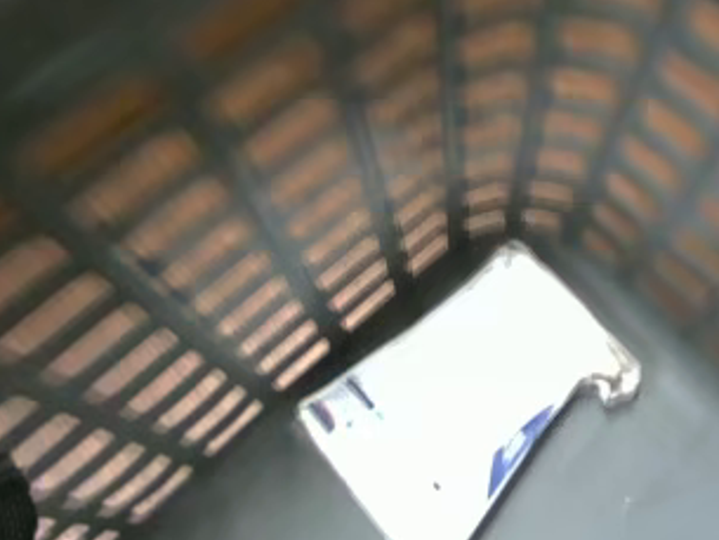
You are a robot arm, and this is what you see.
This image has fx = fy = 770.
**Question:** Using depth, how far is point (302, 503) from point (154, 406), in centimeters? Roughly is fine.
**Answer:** About 9 cm apart.

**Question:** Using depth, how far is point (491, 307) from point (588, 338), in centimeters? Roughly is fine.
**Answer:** About 4 cm apart.

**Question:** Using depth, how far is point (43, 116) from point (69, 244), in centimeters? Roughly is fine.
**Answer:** About 4 cm apart.

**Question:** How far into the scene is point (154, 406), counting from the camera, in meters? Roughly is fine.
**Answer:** Maybe 0.26 m.

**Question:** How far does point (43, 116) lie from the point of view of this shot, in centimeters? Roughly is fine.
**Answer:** It's about 15 cm away.

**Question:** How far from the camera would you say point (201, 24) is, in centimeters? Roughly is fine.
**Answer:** Roughly 15 cm from the viewpoint.

